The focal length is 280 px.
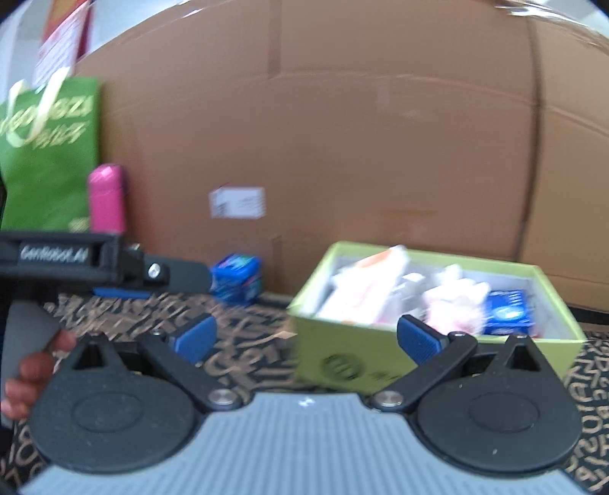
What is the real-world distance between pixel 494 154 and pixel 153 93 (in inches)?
19.55

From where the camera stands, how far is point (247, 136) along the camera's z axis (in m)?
0.342

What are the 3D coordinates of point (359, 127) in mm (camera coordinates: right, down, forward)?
(61, -148, 309)

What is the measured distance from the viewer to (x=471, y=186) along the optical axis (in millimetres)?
298

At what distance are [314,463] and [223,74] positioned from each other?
413 mm

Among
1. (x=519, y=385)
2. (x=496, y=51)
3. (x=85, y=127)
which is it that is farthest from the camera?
(x=85, y=127)

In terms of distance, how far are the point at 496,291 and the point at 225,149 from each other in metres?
0.403

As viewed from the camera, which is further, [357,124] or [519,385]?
[357,124]

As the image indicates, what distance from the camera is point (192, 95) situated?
13.34 inches

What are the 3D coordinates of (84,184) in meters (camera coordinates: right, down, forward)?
(-0.374, -0.114, 0.354)

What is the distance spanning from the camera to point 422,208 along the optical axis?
12.78 inches

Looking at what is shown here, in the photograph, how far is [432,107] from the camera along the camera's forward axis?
278 millimetres

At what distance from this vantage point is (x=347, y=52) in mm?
278

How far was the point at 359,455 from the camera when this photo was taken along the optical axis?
0.042 meters

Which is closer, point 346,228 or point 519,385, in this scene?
point 519,385

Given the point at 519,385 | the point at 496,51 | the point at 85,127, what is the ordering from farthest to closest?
the point at 85,127
the point at 496,51
the point at 519,385

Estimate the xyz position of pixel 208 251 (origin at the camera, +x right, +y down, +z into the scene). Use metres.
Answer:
(-0.154, -0.002, 0.421)

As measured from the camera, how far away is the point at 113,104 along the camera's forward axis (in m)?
0.369

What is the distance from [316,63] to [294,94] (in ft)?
0.163

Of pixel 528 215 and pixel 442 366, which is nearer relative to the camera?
pixel 442 366

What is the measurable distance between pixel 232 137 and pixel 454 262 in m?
0.327

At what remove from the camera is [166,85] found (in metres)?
0.340

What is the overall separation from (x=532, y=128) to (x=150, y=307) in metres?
0.561
